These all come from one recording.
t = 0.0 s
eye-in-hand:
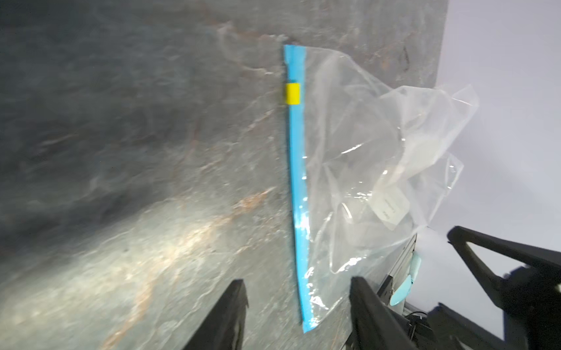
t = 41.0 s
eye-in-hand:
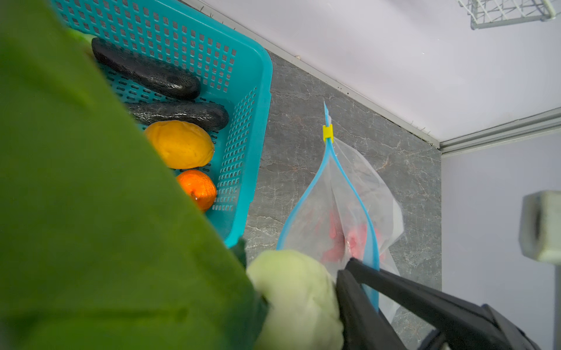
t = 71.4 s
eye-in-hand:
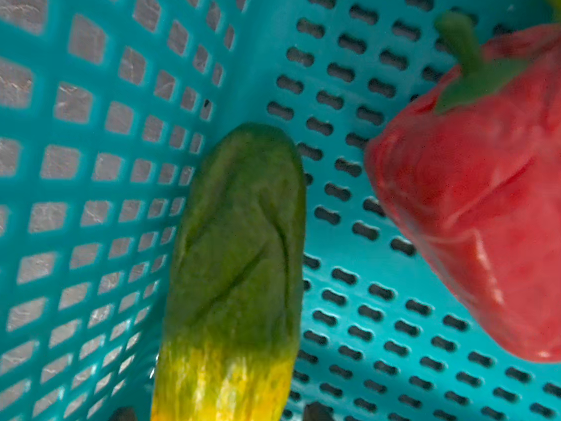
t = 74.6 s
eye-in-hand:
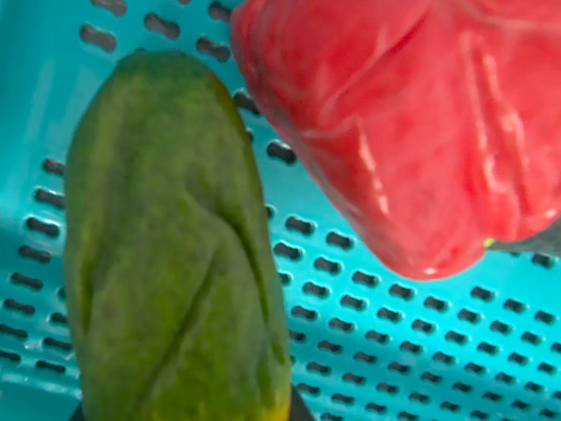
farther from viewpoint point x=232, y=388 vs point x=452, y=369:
Point x=452, y=369
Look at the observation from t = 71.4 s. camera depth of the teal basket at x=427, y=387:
0.149 metres
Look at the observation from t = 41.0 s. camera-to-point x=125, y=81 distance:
0.287 metres
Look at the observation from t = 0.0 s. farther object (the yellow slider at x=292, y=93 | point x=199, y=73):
The yellow slider at x=292, y=93
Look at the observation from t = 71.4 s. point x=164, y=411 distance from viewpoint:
0.095 metres
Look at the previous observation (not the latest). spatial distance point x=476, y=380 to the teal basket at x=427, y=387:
0.019 metres
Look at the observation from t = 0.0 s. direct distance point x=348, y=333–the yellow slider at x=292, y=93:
0.387 metres
